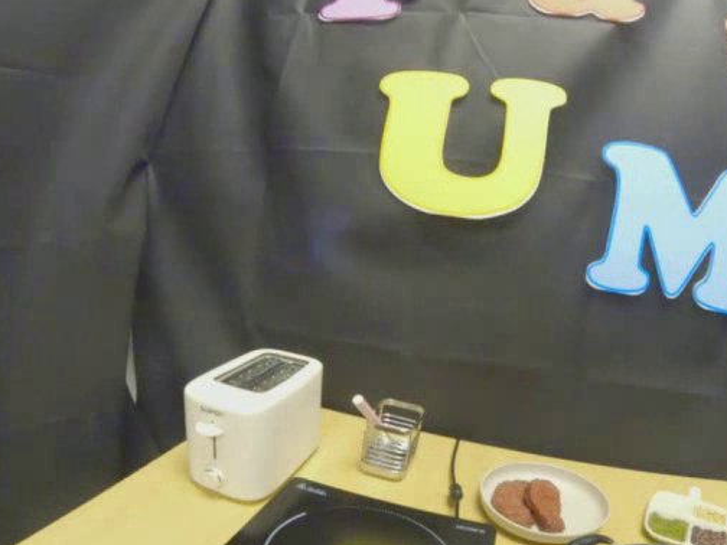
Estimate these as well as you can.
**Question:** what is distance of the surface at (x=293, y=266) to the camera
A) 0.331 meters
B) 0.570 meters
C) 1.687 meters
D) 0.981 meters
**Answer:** D

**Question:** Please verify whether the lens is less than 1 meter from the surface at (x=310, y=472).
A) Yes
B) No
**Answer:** A

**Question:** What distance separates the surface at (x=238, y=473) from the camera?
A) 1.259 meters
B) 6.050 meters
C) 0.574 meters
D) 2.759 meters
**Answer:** C

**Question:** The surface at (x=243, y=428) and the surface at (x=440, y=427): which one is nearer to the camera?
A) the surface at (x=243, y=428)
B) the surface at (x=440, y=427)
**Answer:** A

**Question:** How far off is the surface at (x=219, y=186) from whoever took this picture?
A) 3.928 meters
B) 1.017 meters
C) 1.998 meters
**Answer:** B

